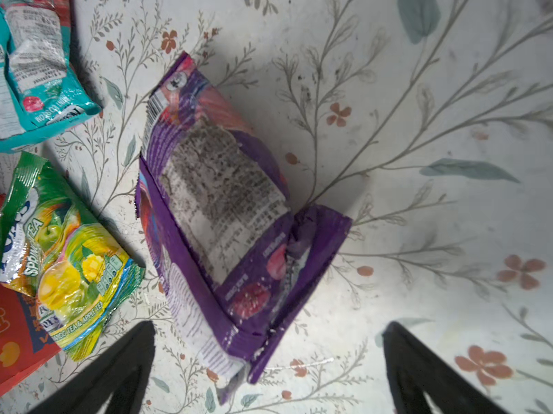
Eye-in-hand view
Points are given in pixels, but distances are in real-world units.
Please compute the straight-line distance between point (376, 238) and point (23, 328).
Answer:
364 millimetres
i need the depth for point (412, 68)
Answer:
108 millimetres
What's the distance from my viewpoint to point (408, 61)?
Answer:
108 millimetres
